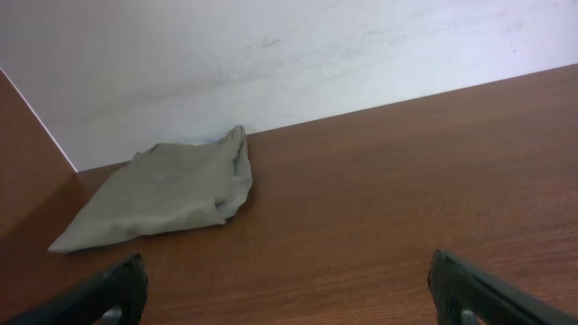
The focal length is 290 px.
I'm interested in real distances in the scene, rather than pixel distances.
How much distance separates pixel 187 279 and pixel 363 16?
50.9 centimetres

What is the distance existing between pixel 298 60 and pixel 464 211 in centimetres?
39.5

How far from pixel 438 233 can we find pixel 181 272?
0.289 m

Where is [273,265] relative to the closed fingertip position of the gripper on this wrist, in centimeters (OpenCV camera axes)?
(-1.8, 7.7, 22.2)

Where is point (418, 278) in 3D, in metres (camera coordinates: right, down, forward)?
(0.116, 0.105, 0.266)

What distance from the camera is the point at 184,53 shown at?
1.840 feet

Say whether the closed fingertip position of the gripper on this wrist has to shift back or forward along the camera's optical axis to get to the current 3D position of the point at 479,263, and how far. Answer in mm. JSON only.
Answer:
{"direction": "forward", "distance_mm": 169}

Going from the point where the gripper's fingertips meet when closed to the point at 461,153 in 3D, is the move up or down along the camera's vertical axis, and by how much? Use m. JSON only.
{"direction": "up", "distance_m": 0.048}

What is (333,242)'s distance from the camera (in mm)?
326

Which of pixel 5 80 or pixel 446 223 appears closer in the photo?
pixel 446 223

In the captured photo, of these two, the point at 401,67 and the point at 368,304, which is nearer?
the point at 368,304

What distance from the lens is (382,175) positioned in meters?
0.410

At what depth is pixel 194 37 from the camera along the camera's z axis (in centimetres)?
54.7

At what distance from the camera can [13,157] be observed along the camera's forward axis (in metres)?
0.574

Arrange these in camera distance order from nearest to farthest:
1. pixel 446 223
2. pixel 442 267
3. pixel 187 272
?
pixel 442 267 → pixel 446 223 → pixel 187 272

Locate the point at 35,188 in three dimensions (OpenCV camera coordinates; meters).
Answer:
(-0.531, 0.052, 0.603)

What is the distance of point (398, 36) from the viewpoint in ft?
1.788

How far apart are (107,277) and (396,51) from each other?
595mm

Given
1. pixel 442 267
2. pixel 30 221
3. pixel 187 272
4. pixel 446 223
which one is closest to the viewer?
pixel 442 267

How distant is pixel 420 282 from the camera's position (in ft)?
0.859

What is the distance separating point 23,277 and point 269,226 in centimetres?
35.7

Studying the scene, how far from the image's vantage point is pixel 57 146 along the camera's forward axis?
2.183ft

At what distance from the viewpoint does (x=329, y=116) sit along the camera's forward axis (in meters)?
0.624

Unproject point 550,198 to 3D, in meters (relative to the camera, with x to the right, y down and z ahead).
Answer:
(0.276, 0.037, 0.308)

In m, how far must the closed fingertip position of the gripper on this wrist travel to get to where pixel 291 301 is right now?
0.204

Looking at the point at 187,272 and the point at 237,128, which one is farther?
the point at 237,128

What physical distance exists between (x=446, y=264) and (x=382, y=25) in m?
0.546
